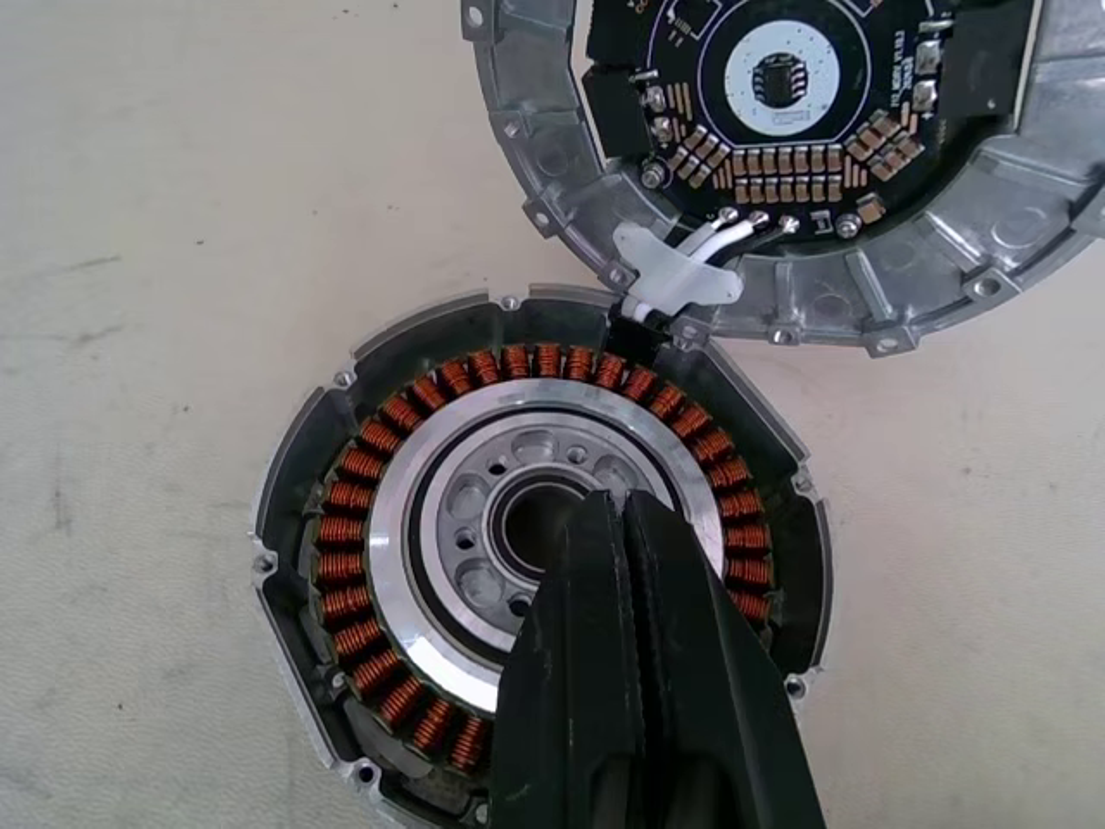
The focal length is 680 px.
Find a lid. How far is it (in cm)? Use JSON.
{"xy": [907, 147], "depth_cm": 9.6}
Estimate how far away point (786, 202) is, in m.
0.107
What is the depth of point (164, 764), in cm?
10.9
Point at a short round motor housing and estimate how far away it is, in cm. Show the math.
Position in the image: (427, 474)
Edges: (275, 638), (790, 432)
Span in pixels = sqrt((790 - 275)**2 + (638 - 432)**2) = 555 px
Physical span ~ 8.3 cm
Distance = focal length * physical span / span in pixels = 680 * 8.3 / 555 = 10.2 cm
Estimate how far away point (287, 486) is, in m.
0.103
